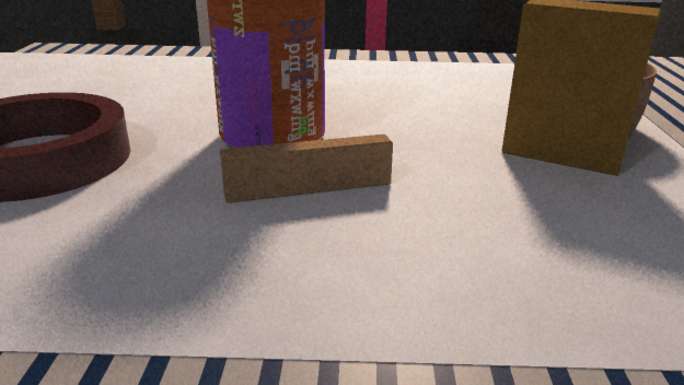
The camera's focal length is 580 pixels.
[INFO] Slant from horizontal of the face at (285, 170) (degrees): 90
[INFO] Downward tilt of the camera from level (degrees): 28
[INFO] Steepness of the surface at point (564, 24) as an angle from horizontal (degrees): 90
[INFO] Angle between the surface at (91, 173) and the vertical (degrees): 0
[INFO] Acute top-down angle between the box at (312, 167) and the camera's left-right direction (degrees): 15
